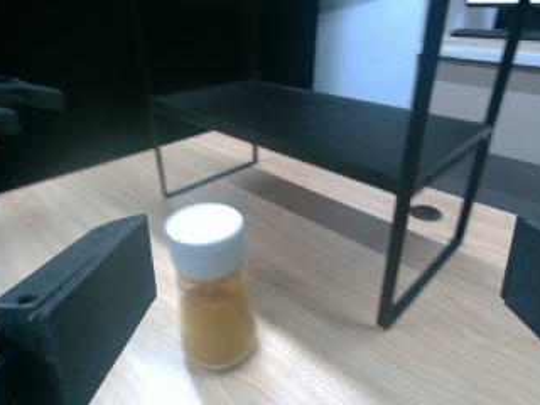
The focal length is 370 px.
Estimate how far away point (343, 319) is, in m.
0.418
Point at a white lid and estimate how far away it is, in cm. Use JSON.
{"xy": [205, 243], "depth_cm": 29.1}
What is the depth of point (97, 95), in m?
0.937
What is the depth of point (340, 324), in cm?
41.2
